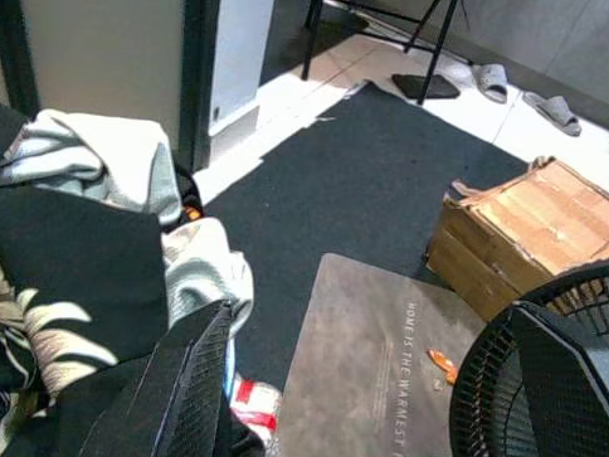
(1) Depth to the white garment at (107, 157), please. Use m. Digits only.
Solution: 0.286
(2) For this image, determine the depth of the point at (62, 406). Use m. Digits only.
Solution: 0.173
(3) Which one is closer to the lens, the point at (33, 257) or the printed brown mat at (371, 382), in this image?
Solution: point at (33, 257)
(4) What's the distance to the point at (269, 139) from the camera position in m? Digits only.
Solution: 1.286
